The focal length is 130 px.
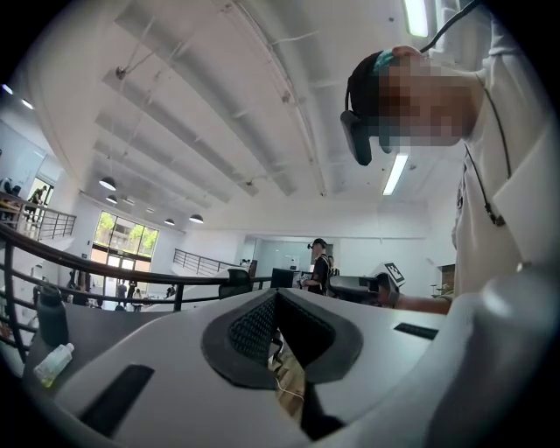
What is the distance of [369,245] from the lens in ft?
9.62

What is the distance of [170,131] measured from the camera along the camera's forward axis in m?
2.12

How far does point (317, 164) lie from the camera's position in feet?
8.36

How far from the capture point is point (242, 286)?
133.6 centimetres

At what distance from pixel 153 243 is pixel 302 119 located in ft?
27.23

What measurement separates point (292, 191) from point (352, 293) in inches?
166.98

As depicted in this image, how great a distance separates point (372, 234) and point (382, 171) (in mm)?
1551

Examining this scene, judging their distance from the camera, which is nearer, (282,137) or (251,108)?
(251,108)

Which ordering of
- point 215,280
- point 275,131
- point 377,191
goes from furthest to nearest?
point 377,191 → point 275,131 → point 215,280

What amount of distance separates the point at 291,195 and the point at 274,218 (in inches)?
37.73

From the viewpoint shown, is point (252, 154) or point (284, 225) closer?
point (252, 154)

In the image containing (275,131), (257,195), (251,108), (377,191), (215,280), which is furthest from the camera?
(257,195)

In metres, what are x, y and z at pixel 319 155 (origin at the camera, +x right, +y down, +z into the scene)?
(0.891, -1.429, 2.468)

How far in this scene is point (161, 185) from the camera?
13.226 feet

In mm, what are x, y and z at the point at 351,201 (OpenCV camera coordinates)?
(2094, -641, 3385)

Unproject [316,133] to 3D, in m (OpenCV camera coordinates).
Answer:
(0.708, -1.626, 2.029)

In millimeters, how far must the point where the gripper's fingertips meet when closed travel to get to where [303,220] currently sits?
3850

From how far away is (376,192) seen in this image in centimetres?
312.6

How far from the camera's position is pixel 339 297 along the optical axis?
233 mm

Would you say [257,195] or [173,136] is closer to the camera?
[173,136]

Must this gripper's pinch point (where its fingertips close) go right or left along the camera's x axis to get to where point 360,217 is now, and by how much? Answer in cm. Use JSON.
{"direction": "right", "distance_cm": 221.3}

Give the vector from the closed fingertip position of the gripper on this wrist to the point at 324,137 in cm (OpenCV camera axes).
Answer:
(86.7, -165.0, 198.6)

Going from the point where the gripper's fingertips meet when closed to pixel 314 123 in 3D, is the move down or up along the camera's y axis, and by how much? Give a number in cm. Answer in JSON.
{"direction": "up", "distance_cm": 174.9}

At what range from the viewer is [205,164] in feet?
11.37

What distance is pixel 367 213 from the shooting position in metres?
3.10

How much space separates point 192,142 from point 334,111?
10.348ft

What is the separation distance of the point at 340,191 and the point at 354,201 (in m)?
0.49
